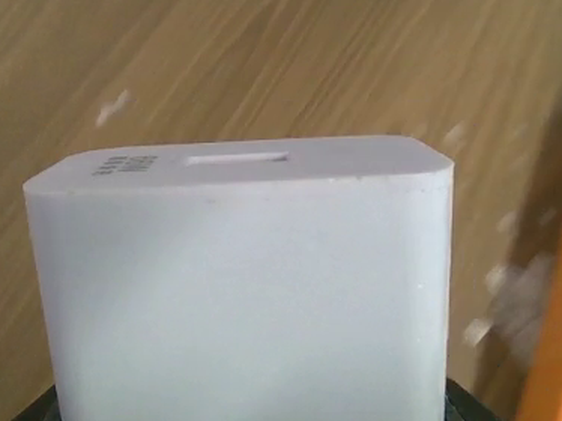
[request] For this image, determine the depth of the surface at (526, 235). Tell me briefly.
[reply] The estimated depth of the surface at (526, 235) from the camera is 24.6 centimetres.
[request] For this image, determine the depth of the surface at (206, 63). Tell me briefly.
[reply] The estimated depth of the surface at (206, 63) from the camera is 26.4 centimetres.
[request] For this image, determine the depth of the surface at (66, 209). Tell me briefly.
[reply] The estimated depth of the surface at (66, 209) from the camera is 6.4 centimetres.
